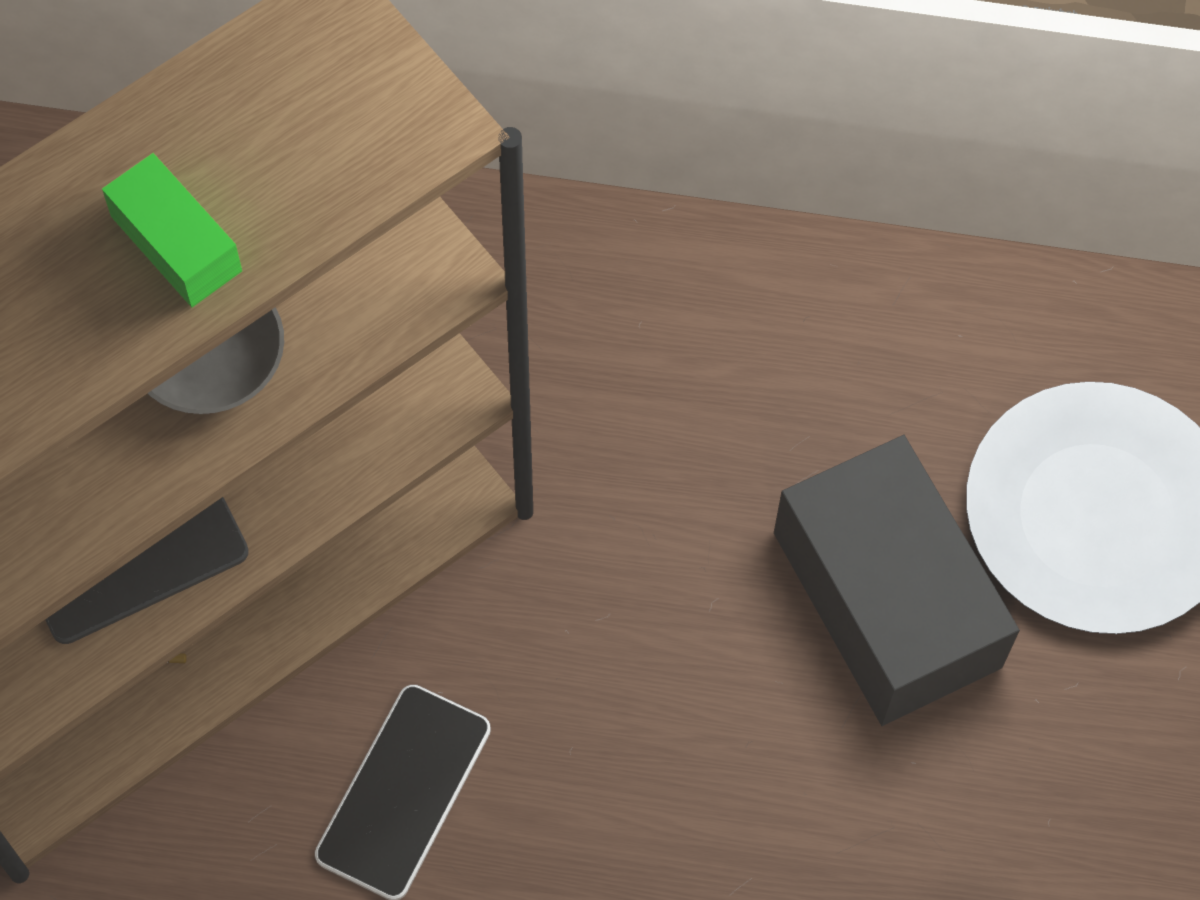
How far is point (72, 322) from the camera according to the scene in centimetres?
156.5

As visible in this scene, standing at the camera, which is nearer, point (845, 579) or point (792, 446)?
point (845, 579)

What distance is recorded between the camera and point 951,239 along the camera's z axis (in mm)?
2274

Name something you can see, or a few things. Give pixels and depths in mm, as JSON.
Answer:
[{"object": "box", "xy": [894, 579], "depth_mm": 2053}, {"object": "phone", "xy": [402, 792], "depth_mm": 2067}]

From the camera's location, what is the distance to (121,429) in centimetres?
175.2

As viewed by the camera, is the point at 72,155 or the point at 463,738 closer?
the point at 72,155

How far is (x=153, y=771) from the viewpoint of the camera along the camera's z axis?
2.066 m

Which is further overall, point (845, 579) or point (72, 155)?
point (845, 579)

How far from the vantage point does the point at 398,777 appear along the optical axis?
81.58 inches

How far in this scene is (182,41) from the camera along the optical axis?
2.469 m

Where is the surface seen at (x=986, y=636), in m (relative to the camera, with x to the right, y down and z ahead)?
(0.294, 0.142, 2.036)

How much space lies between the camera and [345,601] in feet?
6.965

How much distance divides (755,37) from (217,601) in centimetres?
73.9

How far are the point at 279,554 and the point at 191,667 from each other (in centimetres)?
21.6

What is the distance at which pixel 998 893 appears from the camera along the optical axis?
2049 millimetres

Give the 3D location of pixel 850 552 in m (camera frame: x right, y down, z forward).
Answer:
(0.193, 0.079, 2.062)

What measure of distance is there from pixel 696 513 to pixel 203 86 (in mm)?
686

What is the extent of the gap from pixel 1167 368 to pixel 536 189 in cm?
55.3
